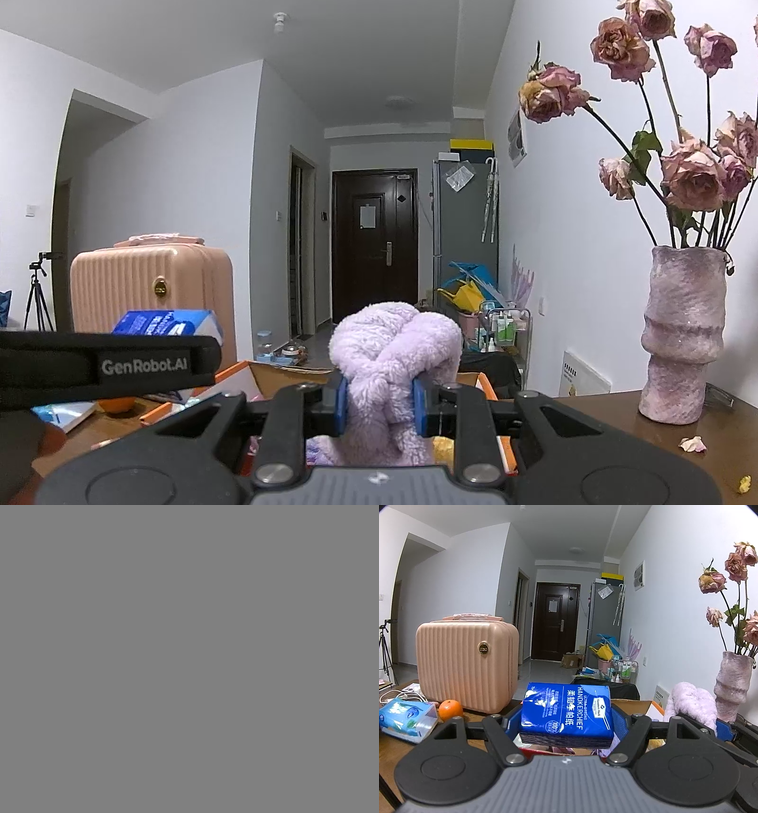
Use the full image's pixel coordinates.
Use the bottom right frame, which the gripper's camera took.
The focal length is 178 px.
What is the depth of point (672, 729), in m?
0.08
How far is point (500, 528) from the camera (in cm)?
213.8
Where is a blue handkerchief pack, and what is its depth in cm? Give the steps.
Location: (567, 714)
Edge pixels: (520, 711), (612, 718)
Size in pixels = √((612 - 520)² + (718 - 711)²) = 92 px
Real size ≈ 6.9 cm
Depth = focal length × real size / size in pixels = 178 × 6.9 / 92 = 13.3 cm
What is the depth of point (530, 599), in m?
4.16
